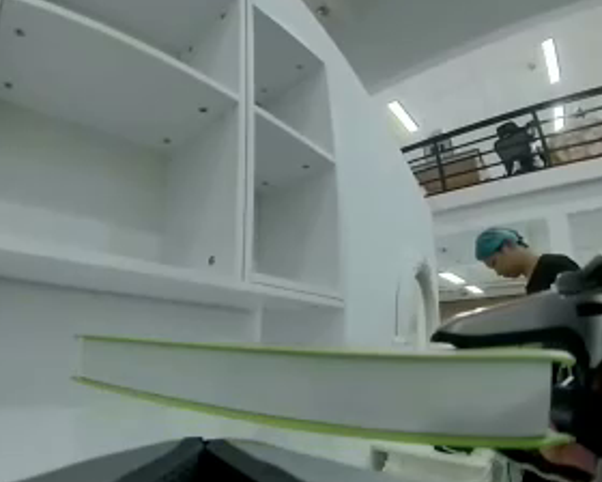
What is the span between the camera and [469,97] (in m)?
4.737

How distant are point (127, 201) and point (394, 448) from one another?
127.3cm

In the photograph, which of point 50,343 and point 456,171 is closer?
point 50,343

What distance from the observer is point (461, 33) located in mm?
4052

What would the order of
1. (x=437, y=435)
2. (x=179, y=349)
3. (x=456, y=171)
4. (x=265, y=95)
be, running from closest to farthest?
1. (x=437, y=435)
2. (x=179, y=349)
3. (x=265, y=95)
4. (x=456, y=171)

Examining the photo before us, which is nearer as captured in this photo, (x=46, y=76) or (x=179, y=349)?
(x=179, y=349)

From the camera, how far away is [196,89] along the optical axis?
48.7 centimetres

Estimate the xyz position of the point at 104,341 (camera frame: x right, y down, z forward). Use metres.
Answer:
(-0.103, 0.053, 0.145)

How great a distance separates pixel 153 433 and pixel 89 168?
53.6 cm

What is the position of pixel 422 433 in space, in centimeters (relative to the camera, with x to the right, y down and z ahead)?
(4.3, 6.1, 9.8)

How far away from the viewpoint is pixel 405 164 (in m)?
2.028

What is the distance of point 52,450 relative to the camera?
0.360 meters

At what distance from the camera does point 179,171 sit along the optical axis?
24.24 inches

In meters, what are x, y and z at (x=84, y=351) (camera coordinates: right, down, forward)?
(-0.121, 0.062, 0.149)

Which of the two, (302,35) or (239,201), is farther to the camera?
(302,35)

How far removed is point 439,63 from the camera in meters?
4.281

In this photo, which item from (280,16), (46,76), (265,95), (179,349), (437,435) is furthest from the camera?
(280,16)

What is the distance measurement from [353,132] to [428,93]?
413.3 cm

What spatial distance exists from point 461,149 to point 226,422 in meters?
4.637

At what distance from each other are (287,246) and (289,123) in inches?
13.11

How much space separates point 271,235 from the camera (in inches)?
31.94

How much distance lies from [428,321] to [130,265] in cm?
190.5

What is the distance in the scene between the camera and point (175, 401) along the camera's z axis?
0.420 ft
